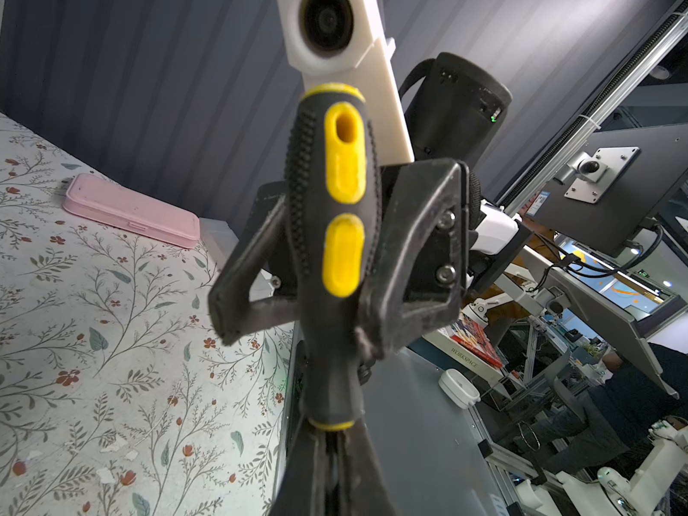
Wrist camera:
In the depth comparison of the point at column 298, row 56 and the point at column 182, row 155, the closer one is the point at column 298, row 56.
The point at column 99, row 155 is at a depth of 57 cm.
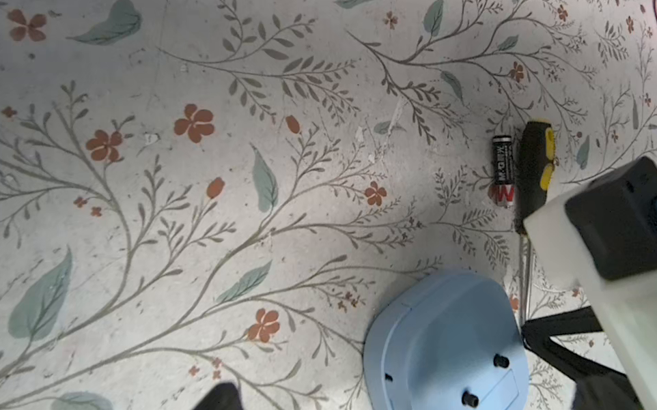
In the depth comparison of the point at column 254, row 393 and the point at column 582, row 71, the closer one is the point at column 254, row 393.
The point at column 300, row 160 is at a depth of 24 cm.
